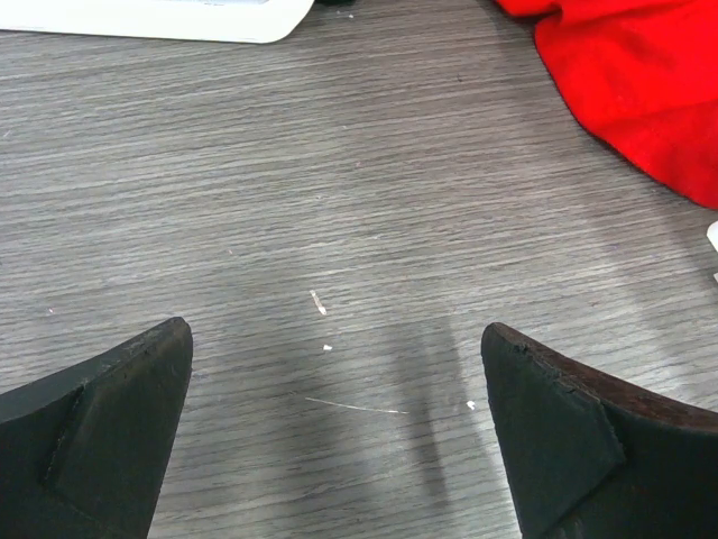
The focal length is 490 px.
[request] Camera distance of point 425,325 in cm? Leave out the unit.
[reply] 18
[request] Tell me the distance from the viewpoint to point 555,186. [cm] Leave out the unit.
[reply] 21
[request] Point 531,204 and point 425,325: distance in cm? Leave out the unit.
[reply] 7
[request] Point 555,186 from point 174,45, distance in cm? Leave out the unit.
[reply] 18
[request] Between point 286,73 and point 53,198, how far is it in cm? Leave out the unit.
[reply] 11
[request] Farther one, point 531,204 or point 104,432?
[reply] point 531,204
